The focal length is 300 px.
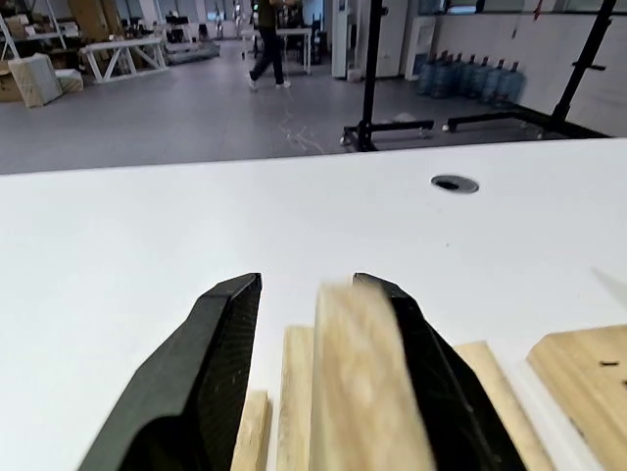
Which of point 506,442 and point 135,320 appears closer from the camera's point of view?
point 506,442

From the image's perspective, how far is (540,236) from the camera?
11.69 inches

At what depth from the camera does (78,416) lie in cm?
17.0

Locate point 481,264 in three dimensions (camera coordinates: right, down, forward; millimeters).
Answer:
(149, 7, 264)

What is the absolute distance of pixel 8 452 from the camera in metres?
0.154

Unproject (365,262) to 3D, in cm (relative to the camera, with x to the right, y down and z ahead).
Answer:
(4.8, 0.5, 27.1)

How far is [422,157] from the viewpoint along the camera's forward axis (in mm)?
465

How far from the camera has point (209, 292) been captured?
0.077 meters

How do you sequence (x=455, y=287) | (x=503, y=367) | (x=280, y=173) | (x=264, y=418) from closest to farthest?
(x=264, y=418) → (x=503, y=367) → (x=455, y=287) → (x=280, y=173)

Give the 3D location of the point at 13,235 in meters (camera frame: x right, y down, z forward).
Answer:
(-0.322, -0.024, 0.316)

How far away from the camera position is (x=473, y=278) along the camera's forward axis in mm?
249

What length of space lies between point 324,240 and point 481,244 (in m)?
0.152

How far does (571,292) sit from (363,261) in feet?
0.538

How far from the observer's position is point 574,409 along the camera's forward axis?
0.146m

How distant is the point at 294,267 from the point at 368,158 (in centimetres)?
27.7

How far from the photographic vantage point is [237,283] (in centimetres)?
8.4

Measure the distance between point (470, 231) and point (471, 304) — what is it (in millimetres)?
112

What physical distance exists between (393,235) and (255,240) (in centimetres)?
14.2

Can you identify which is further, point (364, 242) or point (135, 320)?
point (364, 242)

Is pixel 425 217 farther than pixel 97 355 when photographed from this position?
Yes

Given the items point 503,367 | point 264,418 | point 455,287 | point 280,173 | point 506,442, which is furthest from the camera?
point 280,173

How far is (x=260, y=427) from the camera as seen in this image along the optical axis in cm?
14.3

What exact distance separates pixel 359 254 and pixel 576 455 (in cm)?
19.0
